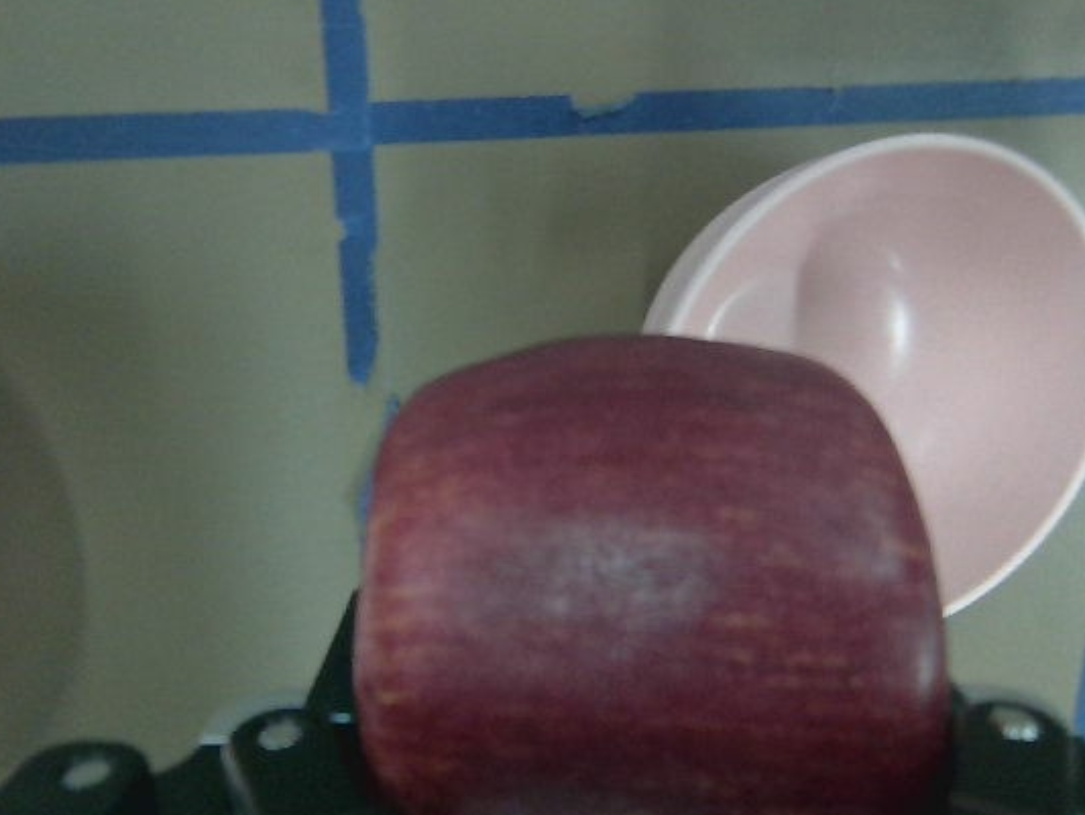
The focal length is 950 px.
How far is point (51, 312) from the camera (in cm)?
22.3
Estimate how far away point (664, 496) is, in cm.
10.4
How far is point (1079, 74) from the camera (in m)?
0.266
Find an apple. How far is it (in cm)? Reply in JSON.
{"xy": [648, 644], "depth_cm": 10.0}
